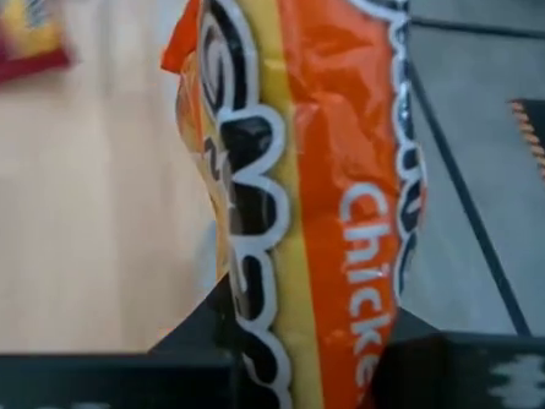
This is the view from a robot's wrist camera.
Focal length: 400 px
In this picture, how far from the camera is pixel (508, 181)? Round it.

Looks like 181cm.

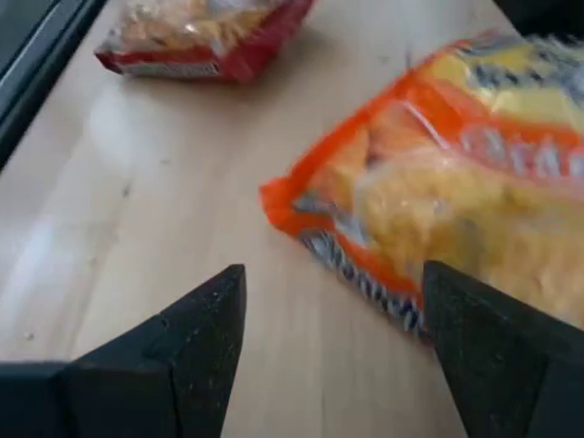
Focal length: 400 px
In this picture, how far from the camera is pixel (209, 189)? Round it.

Looks like 18cm.

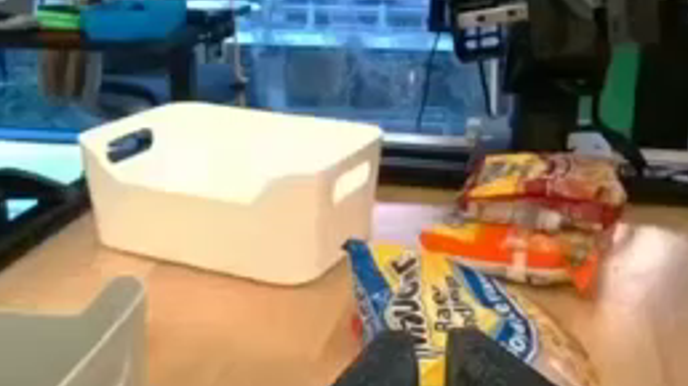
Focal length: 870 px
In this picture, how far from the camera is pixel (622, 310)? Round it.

Looks like 54cm.

